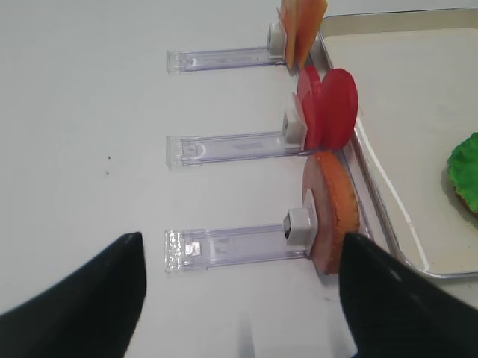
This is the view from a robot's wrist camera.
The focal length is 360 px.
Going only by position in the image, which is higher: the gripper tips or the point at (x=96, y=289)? The gripper tips
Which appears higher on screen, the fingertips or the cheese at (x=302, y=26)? The cheese at (x=302, y=26)
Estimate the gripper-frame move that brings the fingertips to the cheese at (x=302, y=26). Right by 7.5 cm, then up by 6.2 cm, then forward by 34.8 cm
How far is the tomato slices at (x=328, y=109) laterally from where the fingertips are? Right by 8.7 cm
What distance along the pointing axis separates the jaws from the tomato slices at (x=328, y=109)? 24.1 cm
